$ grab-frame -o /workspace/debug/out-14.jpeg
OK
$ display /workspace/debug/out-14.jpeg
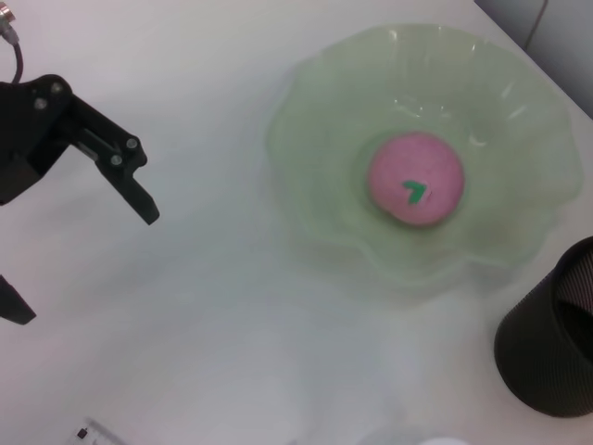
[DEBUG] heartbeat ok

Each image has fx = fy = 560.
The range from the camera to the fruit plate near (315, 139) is 17.1 inches.
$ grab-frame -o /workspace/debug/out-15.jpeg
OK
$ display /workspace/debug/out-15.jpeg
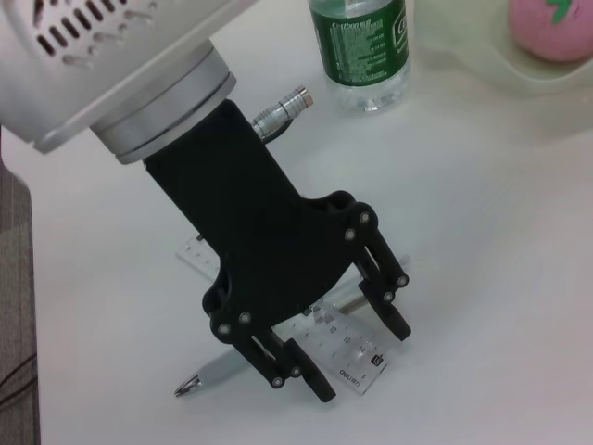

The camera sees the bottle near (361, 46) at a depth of 13.7 inches.
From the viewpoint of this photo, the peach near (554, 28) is 14.0 inches away.
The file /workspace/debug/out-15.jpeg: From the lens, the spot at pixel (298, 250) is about 8.8 inches away.
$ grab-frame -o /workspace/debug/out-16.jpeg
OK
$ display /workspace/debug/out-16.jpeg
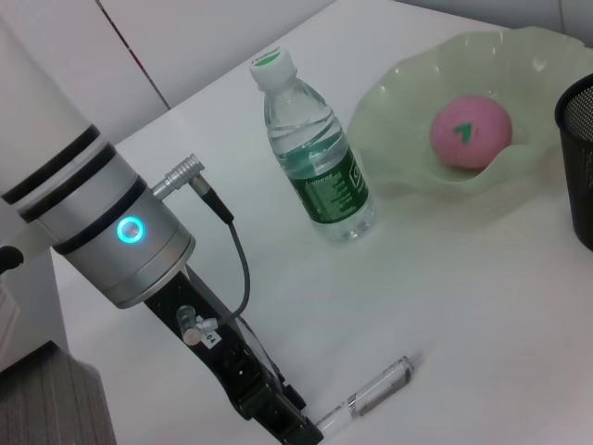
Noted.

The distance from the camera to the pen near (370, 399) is 15.0 inches.
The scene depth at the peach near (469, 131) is 18.5 inches.
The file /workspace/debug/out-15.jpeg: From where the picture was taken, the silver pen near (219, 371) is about 12.1 inches away.
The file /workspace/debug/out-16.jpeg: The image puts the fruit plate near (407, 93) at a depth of 22.4 inches.
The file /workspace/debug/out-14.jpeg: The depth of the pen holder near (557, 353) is 11.6 inches.
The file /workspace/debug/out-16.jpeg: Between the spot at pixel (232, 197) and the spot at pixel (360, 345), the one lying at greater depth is the spot at pixel (232, 197).
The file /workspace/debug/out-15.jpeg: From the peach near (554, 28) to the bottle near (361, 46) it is 4.8 inches.
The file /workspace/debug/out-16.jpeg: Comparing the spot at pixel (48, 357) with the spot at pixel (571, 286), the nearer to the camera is the spot at pixel (571, 286).
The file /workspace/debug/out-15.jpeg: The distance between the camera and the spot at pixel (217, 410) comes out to 11.9 inches.
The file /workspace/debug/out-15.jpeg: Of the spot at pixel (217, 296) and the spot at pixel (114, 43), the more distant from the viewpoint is the spot at pixel (217, 296).
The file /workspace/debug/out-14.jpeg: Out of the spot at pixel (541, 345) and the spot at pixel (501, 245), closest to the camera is the spot at pixel (541, 345).
